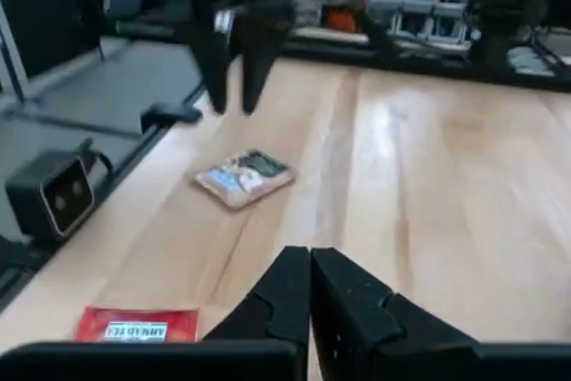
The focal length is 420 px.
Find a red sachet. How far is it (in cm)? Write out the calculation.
Location: (108, 325)
Edge pixels: (79, 324), (197, 324)
Size in the image = 197 - 79 = 118 px
Actual size ≈ 6.4 cm
Distance = focal length · actual size / size in the image = 420 · 6.4 / 118 = 22.8 cm
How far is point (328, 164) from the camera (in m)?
0.383
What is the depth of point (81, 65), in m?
2.872
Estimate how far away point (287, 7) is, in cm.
26.7
